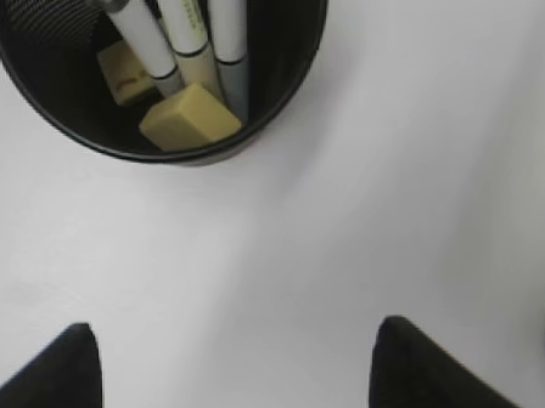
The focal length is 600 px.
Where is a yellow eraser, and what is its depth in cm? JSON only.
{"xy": [128, 81], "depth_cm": 23.0}
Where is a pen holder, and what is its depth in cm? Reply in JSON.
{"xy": [50, 33], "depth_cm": 18.6}
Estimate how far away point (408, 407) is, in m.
0.100
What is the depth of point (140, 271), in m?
0.249
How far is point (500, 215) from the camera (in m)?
0.246
